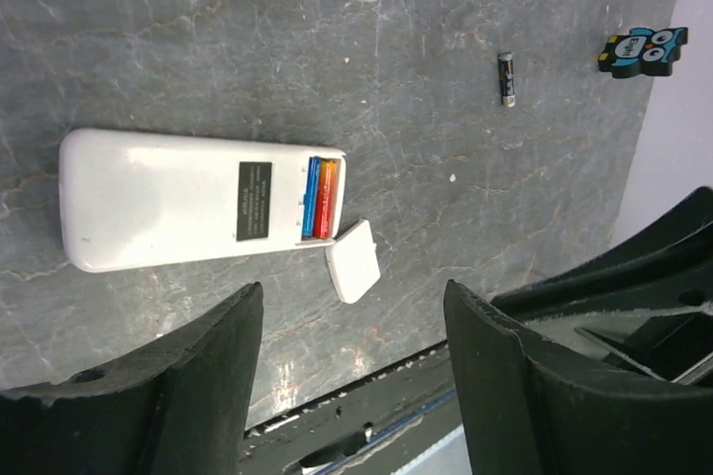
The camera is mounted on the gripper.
**whats the distance gripper tips -> the small white battery cover seen at column 352, row 252
No need to be exact.**
5 inches

**whats the distance gripper tips -> the dark battery seen at column 506, row 56
No need to be exact.**
10 inches

